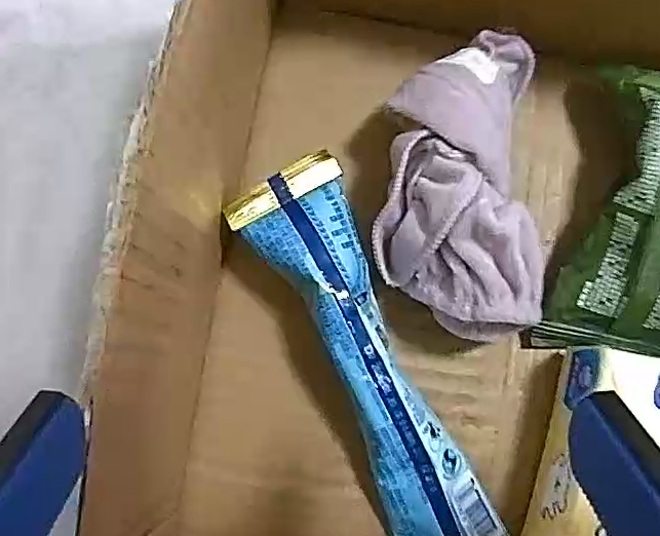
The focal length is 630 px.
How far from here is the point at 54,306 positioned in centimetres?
28.9

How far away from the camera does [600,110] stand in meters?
0.28

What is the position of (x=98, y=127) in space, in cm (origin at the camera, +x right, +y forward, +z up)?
(-12.0, 30.5, 7.1)

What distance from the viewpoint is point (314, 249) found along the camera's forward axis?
0.776 feet

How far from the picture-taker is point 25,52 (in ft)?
1.02

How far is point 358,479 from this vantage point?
0.820 ft

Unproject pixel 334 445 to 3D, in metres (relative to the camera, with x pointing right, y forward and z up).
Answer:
(0.002, 0.252, -0.073)

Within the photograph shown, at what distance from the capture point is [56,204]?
0.30 m

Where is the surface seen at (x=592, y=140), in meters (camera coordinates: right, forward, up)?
(0.124, 0.275, 0.058)

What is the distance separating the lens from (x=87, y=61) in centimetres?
31.0

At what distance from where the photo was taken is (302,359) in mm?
256

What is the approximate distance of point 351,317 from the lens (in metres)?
0.24
